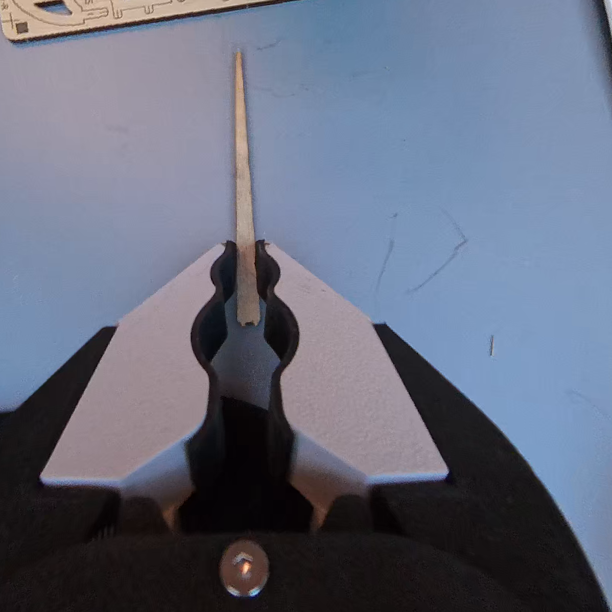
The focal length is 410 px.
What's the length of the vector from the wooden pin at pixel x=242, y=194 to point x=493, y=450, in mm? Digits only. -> 115
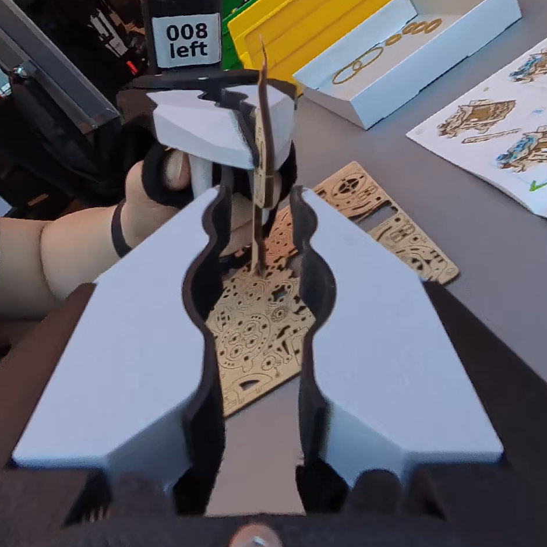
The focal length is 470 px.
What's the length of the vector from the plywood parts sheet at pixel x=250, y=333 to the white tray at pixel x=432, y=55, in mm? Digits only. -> 286
